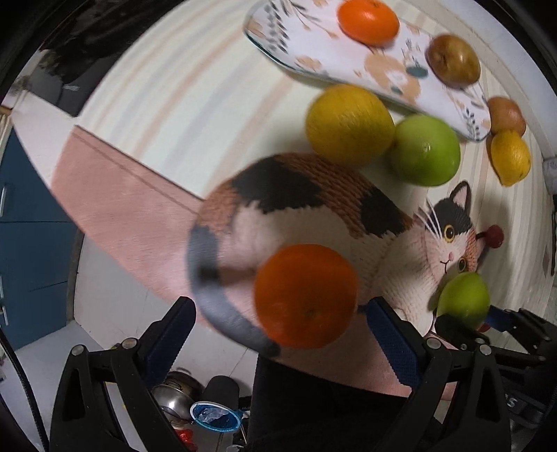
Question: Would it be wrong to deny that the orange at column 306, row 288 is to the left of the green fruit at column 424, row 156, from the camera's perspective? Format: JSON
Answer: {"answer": "yes"}

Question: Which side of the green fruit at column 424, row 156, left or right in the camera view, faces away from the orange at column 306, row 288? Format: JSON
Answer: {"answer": "right"}

